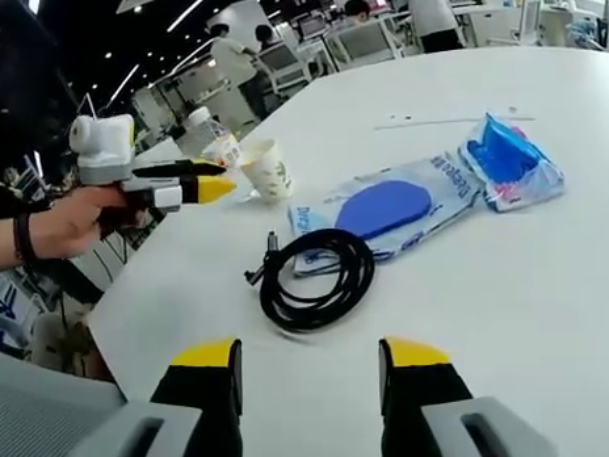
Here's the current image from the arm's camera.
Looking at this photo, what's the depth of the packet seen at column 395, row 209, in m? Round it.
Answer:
approx. 0.28m
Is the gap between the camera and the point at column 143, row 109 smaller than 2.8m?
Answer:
no
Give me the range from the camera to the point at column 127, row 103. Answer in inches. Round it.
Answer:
approx. 172in
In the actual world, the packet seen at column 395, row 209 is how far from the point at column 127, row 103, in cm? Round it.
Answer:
approx. 603cm
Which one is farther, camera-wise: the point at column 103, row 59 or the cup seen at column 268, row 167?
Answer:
the point at column 103, row 59
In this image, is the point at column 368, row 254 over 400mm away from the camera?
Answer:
no
